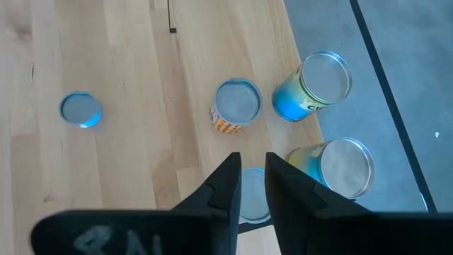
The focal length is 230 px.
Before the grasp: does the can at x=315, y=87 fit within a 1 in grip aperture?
No.
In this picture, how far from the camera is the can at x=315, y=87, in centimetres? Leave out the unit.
27.1
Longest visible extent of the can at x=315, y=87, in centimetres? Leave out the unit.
11.3
